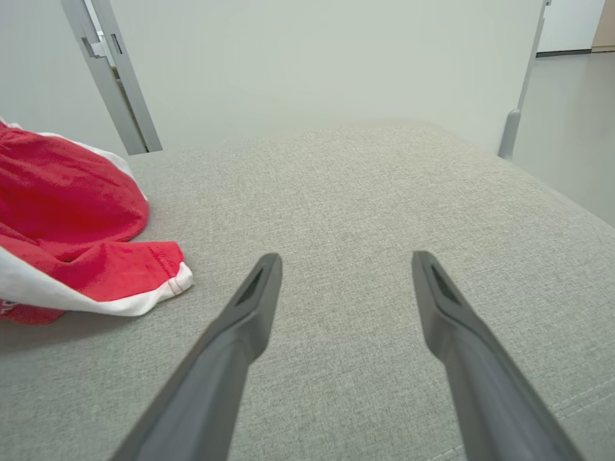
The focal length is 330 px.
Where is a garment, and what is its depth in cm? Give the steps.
Position in the image: (30, 218)
Edge pixels: (52, 134), (52, 321)
Size in the image = 321 - 134 = 187 px
Physical size ≈ 13.8 cm
Distance from the camera = focal length × physical size / size in the image = 330 × 13.8 / 187 = 24.4 cm
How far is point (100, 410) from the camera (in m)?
0.18
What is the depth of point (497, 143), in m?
1.00
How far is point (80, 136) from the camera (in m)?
0.69
